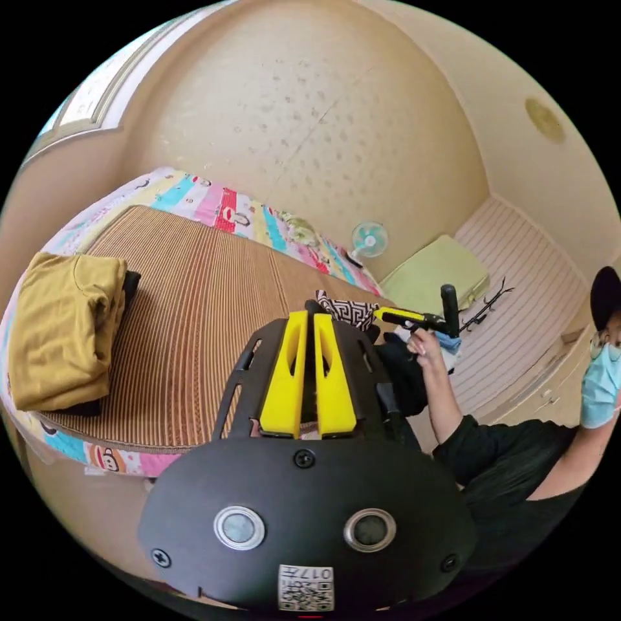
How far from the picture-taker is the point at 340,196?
1.720 metres

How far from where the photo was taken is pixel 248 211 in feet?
4.006

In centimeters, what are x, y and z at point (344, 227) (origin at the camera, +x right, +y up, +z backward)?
(36.4, 108.2, -202.0)

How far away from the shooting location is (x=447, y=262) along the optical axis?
2.317 m

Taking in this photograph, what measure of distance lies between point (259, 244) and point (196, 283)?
0.544 metres

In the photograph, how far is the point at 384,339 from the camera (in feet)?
3.514

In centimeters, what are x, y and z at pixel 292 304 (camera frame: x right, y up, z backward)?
(-9.5, 6.0, -80.7)

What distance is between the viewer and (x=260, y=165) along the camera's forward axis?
1.276 m

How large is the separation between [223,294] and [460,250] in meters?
3.226

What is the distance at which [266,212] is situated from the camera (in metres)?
1.431

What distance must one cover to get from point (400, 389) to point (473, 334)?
2583 mm

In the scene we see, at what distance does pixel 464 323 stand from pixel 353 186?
255.3 cm

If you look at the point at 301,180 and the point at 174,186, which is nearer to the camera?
the point at 174,186

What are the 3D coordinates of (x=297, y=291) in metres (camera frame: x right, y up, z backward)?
(-0.081, 0.132, -0.906)

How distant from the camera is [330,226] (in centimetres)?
196.2

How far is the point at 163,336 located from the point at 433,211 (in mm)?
3195

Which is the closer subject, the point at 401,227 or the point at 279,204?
the point at 279,204

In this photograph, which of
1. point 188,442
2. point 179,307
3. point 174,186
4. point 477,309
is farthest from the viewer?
point 477,309

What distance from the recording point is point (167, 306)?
427 mm

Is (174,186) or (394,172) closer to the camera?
(174,186)

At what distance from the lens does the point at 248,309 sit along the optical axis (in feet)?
2.034

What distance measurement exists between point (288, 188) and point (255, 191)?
322 millimetres

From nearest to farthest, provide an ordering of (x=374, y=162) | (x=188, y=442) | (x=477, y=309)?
(x=188, y=442) → (x=374, y=162) → (x=477, y=309)
